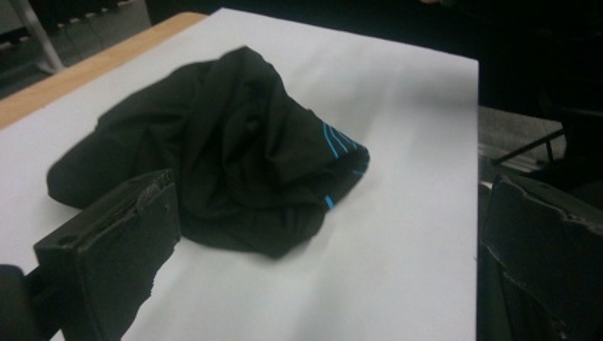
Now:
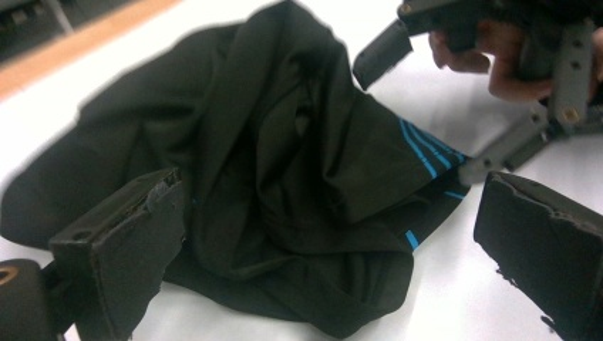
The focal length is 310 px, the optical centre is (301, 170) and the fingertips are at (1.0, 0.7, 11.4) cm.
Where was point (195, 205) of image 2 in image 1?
[183, 176]
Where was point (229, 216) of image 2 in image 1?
[205, 183]
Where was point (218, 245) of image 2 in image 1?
[197, 199]
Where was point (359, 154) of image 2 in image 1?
[290, 142]
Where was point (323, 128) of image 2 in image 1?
[266, 128]
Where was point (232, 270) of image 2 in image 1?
[206, 212]
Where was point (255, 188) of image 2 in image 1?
[221, 164]
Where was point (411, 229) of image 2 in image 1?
[328, 194]
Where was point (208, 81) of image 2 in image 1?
[191, 99]
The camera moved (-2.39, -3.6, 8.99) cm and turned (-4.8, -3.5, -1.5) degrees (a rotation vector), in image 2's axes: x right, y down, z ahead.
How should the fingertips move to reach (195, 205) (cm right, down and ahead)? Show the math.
In image 1: (183, 176)
Lens distortion: small
Corrected for the turn = (183, 176) rotated by (4.8, 3.5, 1.5) degrees = (204, 147)
Shift in y = 147 - 205 = -58 px
Pixels from centre = 147 - 170 = -23 px
Depth = (focal length * move down - pixels from centre * move ahead) / shift = (310 * (-3.6) - (-23) * 8.99) / (-58) = (-1116 - (-206.77)) / (-58) = -909.23 / (-58) = 15.7 cm
Right of the camera = (x - centre x) * depth / focal length = (195 - 301) * 15.7 / 310 = -5.4 cm
Down from the camera = (y - centre y) * depth / focal length = (205 - 170) * 15.7 / 310 = 1.8 cm
Offset = (right, down, depth) - fingertips = (-5.4, 1.8, 15.7) - (1.0, 0.7, 11.4) = (-6.4, 1.1, 4.3) cm
Would closing now pinch that exact spot? no
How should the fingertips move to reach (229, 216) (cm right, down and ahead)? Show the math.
In image 1: (205, 183)
Lens distortion: small
Corrected for the turn = (205, 183) rotated by (4.8, 3.5, 1.5) degrees = (225, 155)
Shift in y = 155 - 216 = -61 px
Pixels from centre = 155 - 170 = -15 px
Depth = (focal length * move down - pixels from centre * move ahead) / shift = (310 * (-3.6) - (-15) * 8.99) / (-61) = (-1116 - (-134.85)) / (-61) = -981.15 / (-61) = 16.1 cm
Right of the camera = (x - centre x) * depth / focal length = (229 - 301) * 16.1 / 310 = -3.7 cm
Down from the camera = (y - centre y) * depth / focal length = (216 - 170) * 16.1 / 310 = 2.4 cm
Offset = (right, down, depth) - fingertips = (-3.7, 2.4, 16.1) - (1.0, 0.7, 11.4) = (-4.7, 1.7, 4.7) cm
Would closing now pinch that exact spot? no
